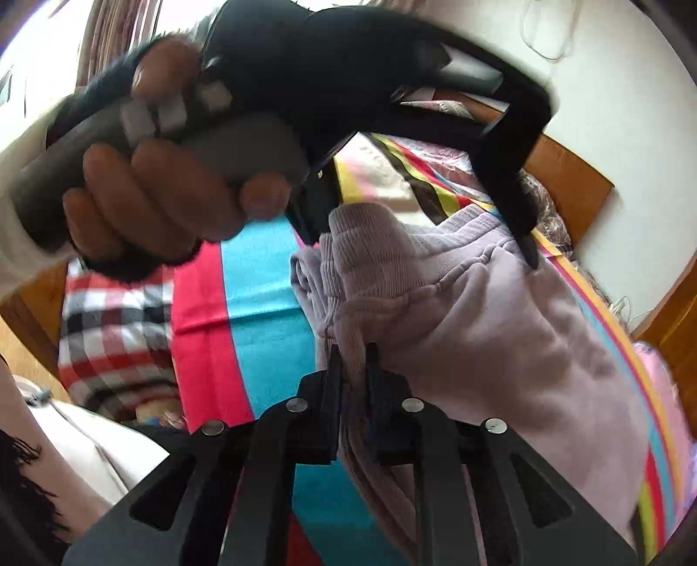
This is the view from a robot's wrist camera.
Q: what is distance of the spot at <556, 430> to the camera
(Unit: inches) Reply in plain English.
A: Depth: 3.6 in.
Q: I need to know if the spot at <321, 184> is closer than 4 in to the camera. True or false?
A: False.
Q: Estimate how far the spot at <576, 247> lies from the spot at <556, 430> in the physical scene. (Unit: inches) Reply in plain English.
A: I'd say 61.2 in.
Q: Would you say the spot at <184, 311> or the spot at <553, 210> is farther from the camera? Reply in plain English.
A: Probably the spot at <553, 210>.
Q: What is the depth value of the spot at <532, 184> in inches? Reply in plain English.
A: Depth: 42.6 in.
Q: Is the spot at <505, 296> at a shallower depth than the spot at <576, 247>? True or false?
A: True.
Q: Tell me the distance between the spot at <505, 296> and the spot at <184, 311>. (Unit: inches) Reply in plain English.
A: Looks like 7.7 in.
